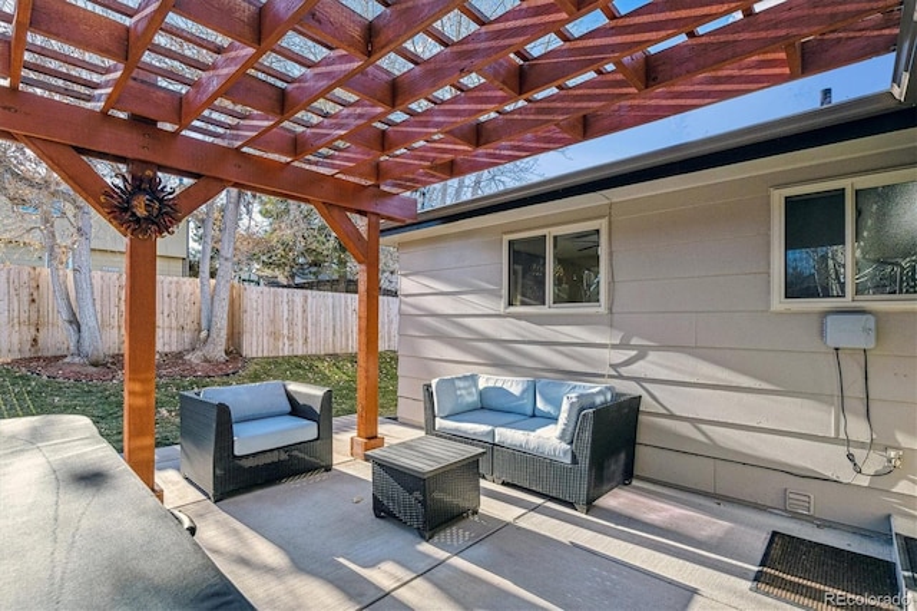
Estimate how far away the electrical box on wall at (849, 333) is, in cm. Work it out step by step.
Edge pixels: (822, 330), (876, 330)
Actual span ≈ 37.2 cm
Span in the image = 876 − 822 = 54 px
Focal length ≈ 450 px
Distance from the camera = focal length × actual span / span in the image = 450 × 37.2 / 54 = 310.0 cm
